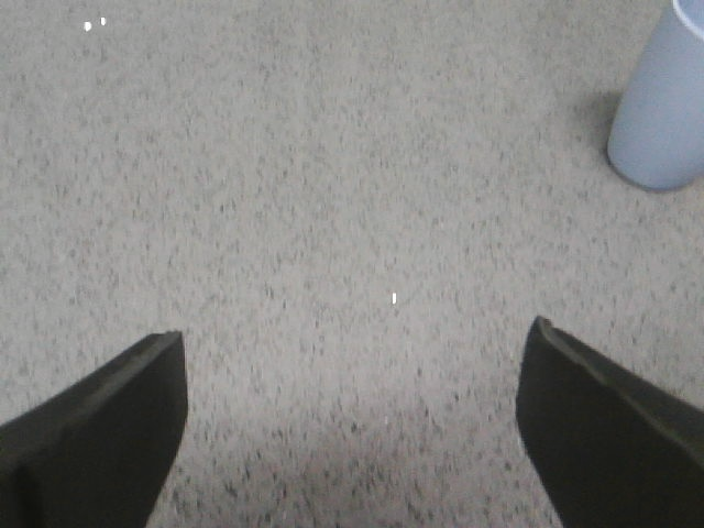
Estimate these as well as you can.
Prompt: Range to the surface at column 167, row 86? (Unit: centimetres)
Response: 36.4 centimetres

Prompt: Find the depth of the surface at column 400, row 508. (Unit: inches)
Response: 8.9 inches

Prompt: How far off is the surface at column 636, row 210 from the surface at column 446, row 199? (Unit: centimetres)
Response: 11.4 centimetres

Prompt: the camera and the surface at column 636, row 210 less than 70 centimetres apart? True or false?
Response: True

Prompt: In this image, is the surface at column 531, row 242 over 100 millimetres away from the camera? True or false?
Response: True

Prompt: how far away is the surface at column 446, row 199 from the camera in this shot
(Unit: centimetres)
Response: 32.1 centimetres

